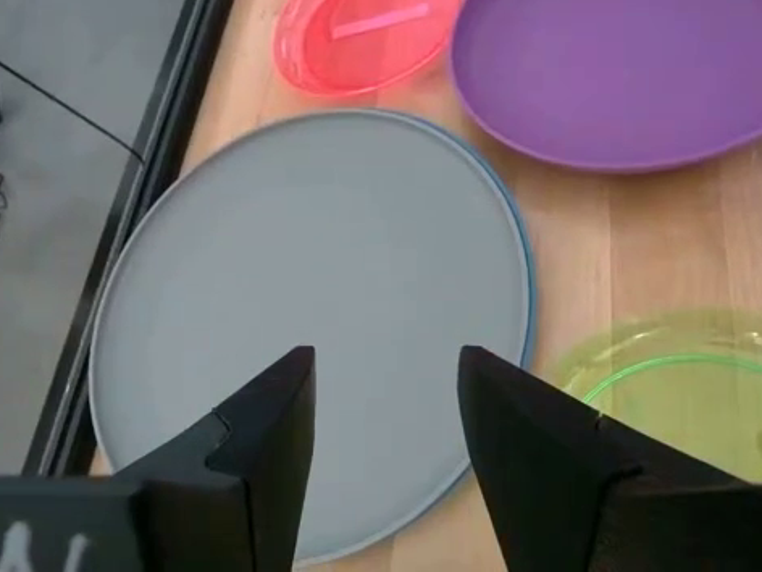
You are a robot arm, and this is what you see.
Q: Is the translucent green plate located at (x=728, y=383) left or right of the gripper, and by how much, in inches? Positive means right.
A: 5.9
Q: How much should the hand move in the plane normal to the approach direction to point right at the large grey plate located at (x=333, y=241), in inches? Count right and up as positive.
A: -0.7, -1.0
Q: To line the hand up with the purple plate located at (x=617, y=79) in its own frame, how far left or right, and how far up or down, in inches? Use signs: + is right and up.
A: 5.5, 2.6
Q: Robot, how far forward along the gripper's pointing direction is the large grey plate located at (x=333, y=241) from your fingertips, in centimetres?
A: 20.6
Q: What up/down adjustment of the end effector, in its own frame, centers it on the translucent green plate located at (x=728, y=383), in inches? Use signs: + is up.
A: -2.2
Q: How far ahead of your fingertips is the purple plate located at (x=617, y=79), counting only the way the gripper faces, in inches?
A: 8.4
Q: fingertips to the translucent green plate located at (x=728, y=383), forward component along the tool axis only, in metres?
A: 0.092
